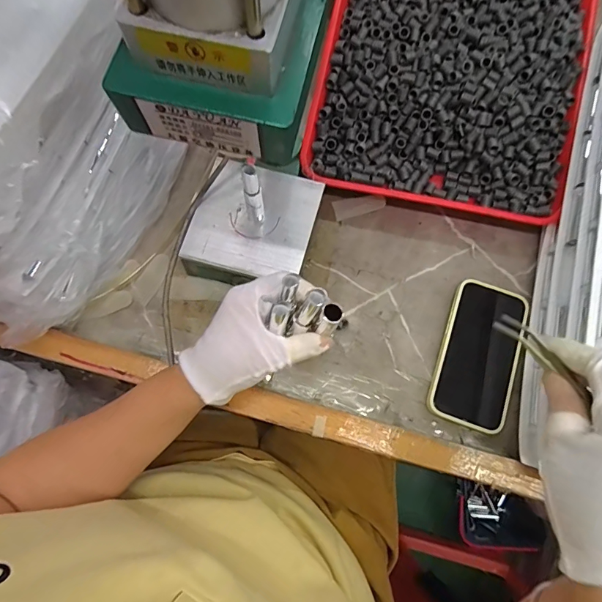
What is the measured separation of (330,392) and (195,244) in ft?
0.67

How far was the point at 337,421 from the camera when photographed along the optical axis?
0.39 metres

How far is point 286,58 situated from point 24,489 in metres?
0.35

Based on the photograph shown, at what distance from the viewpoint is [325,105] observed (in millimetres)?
468

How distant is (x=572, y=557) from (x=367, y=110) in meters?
0.43

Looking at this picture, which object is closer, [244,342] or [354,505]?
[244,342]

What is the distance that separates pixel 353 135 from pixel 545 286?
0.26 meters

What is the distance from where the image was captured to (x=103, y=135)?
0.42 metres

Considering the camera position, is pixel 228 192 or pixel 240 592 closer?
pixel 240 592

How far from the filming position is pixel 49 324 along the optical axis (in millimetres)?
390

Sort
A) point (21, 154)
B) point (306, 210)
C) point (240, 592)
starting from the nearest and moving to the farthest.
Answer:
1. point (240, 592)
2. point (21, 154)
3. point (306, 210)

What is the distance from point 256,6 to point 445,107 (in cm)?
35.1

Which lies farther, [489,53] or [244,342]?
[489,53]

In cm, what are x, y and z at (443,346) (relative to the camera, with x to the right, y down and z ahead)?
(14.8, 4.7, 42.5)

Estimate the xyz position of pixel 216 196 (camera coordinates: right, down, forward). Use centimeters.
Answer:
(-8.8, -10.8, 42.3)

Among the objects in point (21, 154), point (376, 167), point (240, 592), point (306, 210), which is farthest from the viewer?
point (376, 167)

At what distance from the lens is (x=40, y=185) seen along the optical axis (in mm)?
344

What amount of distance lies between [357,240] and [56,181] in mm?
303

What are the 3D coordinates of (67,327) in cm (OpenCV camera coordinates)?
(-23.5, 2.7, 41.1)

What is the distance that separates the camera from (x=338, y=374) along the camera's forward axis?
0.42m

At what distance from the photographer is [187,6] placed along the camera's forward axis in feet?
0.57

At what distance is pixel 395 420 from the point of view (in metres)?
0.41

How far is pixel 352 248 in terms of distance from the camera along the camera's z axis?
0.47 meters
